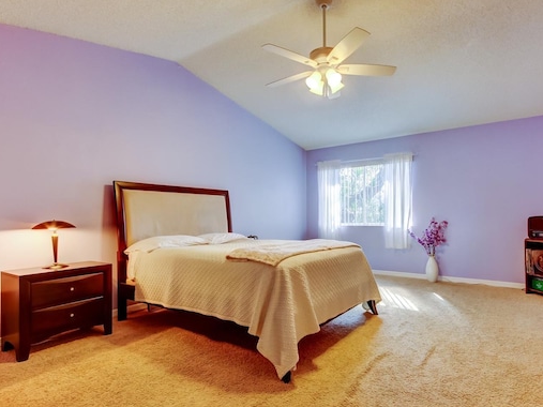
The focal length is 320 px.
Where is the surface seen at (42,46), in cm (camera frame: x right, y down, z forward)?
(-211, -145, 319)

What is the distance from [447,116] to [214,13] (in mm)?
3434

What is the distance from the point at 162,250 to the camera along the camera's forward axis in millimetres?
3212

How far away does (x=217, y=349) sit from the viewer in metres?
2.58

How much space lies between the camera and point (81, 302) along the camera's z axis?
286 centimetres

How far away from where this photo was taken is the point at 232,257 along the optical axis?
8.33 ft

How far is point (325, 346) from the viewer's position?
2.55 meters

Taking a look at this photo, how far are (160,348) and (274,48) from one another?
2.56m

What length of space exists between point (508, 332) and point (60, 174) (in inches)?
173

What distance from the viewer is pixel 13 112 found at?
3.00 metres

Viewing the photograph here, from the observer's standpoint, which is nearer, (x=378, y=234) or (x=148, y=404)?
(x=148, y=404)

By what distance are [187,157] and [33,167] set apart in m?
1.69

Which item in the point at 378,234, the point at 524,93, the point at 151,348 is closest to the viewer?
the point at 151,348

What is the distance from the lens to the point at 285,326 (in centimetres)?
207

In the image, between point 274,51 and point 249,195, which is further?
point 249,195

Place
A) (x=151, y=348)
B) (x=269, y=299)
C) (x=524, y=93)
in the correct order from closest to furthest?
(x=269, y=299), (x=151, y=348), (x=524, y=93)

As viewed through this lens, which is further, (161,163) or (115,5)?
(161,163)

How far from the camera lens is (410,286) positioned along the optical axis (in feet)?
14.7

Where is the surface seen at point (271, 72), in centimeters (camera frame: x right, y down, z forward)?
(1, -163, 402)

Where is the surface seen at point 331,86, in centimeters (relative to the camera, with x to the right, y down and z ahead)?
(53, -102, 277)

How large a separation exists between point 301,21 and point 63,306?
10.7ft

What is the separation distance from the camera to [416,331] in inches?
109

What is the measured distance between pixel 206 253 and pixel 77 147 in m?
1.77
